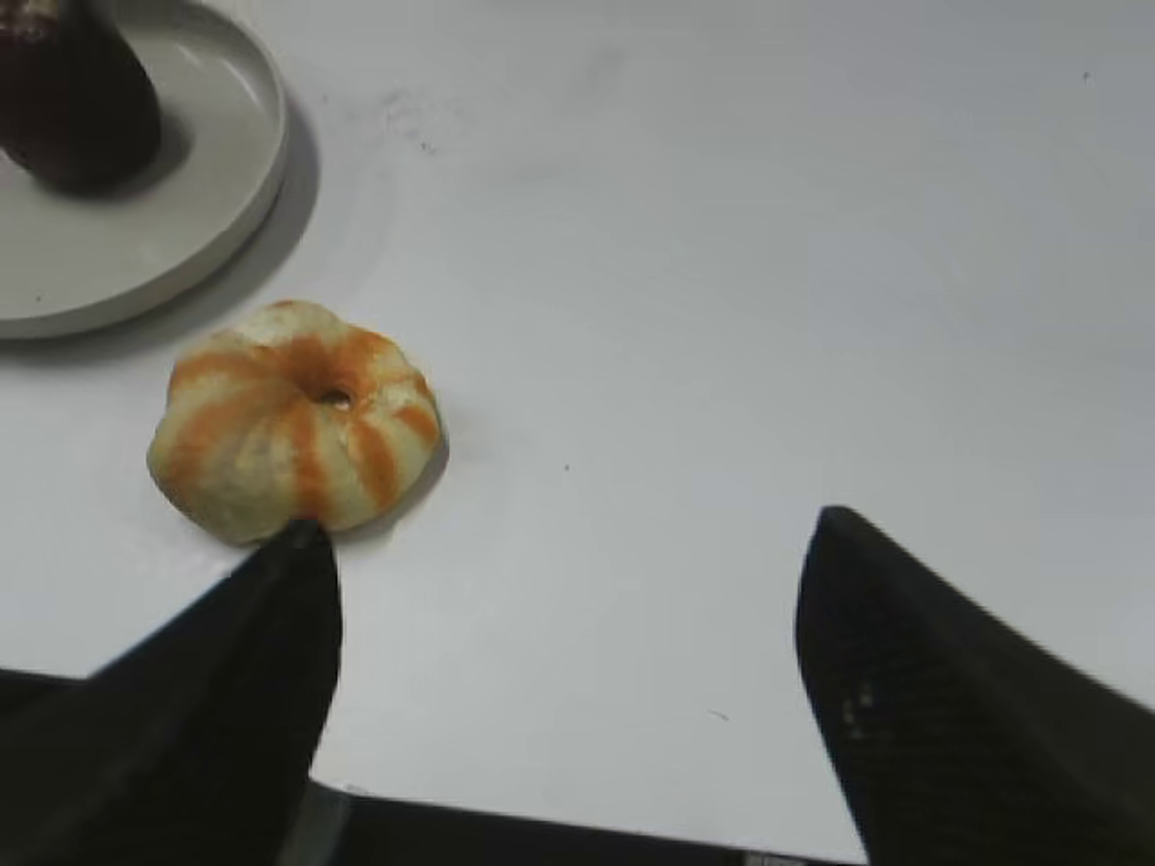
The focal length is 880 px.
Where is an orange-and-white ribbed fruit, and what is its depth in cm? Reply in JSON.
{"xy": [298, 446], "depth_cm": 31.7}
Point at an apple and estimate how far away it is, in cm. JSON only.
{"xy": [71, 100], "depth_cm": 38.5}
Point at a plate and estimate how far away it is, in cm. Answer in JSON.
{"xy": [201, 201], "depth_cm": 42.2}
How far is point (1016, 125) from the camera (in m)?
0.444
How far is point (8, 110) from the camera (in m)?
0.378
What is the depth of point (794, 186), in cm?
42.8
